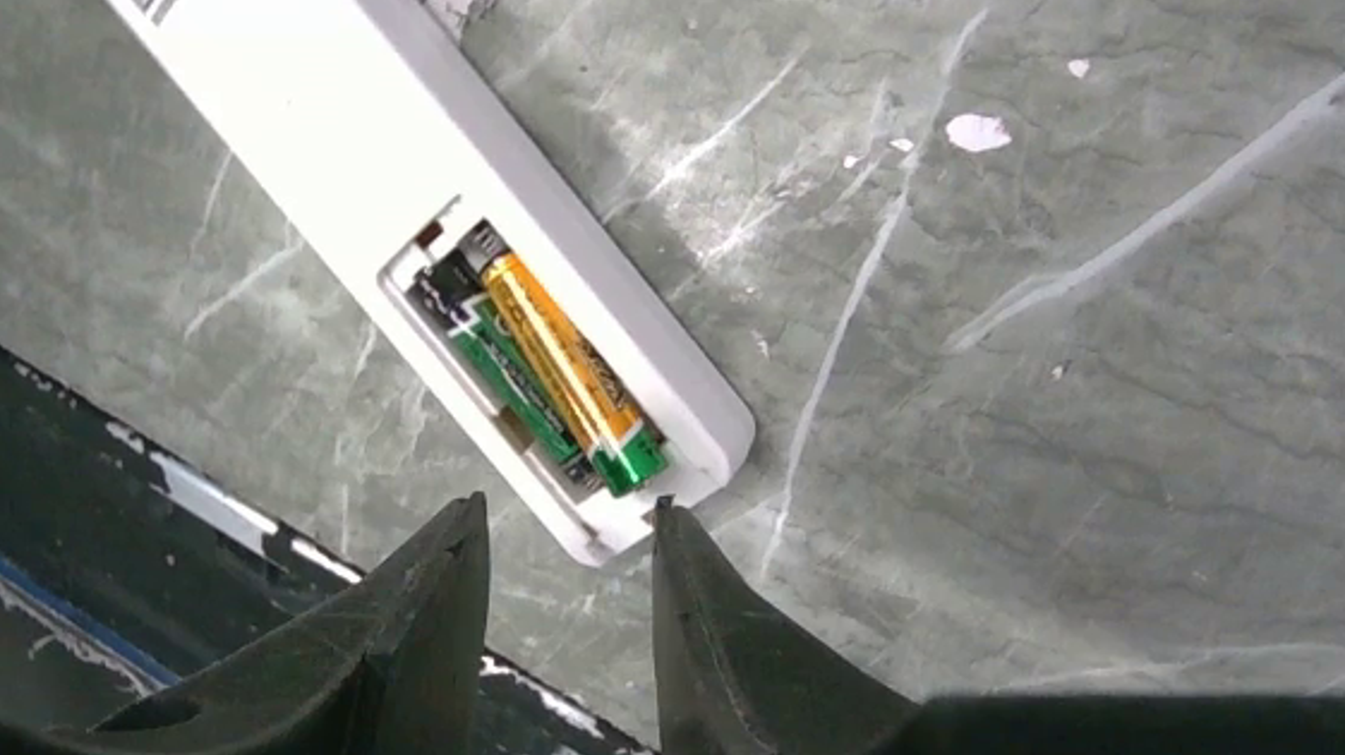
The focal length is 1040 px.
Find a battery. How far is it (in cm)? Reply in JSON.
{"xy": [598, 408], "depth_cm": 16.6}
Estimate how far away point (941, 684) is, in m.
0.182
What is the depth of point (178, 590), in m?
0.248
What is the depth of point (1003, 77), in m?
0.146
